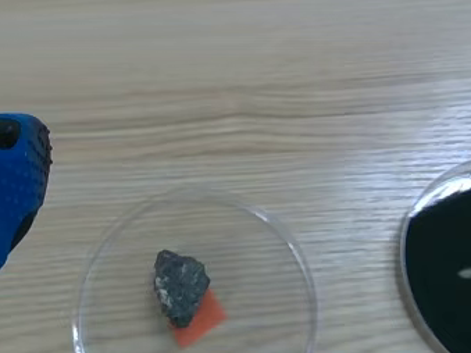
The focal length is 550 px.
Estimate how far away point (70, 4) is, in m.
0.288
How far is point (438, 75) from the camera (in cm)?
25.1
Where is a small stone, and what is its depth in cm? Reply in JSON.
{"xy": [179, 285], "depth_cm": 19.8}
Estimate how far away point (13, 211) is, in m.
0.102
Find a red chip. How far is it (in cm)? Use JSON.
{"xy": [202, 323], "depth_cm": 20.9}
